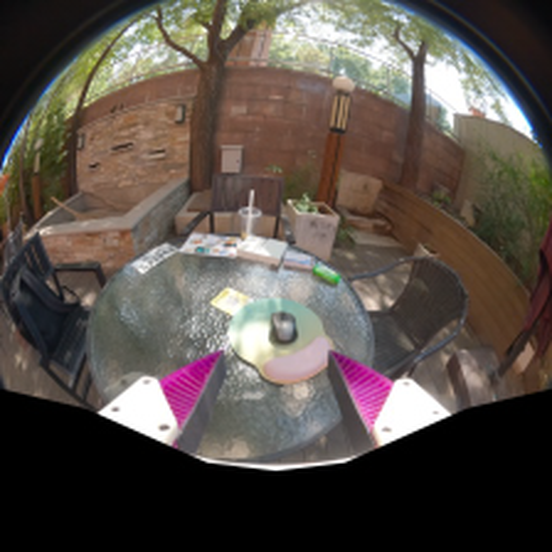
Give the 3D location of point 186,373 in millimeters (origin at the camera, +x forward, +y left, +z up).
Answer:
(112, 55, -59)

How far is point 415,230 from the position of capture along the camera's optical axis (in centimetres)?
263.2

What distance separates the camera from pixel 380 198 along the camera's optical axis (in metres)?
3.429

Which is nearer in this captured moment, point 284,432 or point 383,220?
point 284,432

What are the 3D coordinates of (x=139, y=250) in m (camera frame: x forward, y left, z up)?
(1.702, 1.275, 0.234)

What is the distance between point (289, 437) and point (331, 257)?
2.191 meters

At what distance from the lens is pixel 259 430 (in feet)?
0.987

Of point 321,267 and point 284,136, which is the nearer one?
point 321,267

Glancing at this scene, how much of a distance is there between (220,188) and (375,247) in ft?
7.454

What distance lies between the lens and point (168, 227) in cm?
238.9

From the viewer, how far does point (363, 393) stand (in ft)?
0.303

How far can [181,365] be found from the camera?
38.2cm

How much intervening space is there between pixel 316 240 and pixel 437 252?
5.644 ft

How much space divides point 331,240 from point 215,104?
278.0cm

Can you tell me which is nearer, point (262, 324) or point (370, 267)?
point (262, 324)

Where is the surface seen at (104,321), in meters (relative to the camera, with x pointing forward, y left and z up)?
(0.415, 0.447, -0.121)

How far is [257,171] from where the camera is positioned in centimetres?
325.2

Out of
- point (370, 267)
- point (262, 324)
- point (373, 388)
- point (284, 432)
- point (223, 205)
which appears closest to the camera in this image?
point (373, 388)

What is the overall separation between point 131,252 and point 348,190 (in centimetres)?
336.2

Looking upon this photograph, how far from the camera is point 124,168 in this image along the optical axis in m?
2.584

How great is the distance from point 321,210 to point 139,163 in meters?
2.971

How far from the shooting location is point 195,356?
408 mm

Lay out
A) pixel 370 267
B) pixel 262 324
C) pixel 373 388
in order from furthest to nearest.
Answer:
pixel 370 267
pixel 262 324
pixel 373 388
